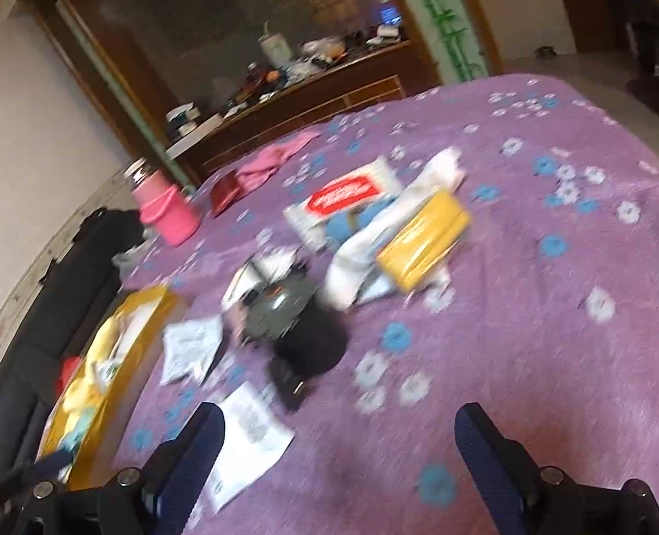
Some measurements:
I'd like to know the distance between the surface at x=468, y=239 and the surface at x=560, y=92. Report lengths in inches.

About 16.2 inches apart.

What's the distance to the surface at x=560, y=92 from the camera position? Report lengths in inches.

Close to 15.9 inches.

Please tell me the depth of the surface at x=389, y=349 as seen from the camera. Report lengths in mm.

Approximately 217 millimetres.

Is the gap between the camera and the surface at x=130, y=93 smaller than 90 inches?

yep

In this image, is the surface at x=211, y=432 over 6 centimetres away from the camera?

yep

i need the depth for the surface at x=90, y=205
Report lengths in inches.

I'd say 57.9 inches.

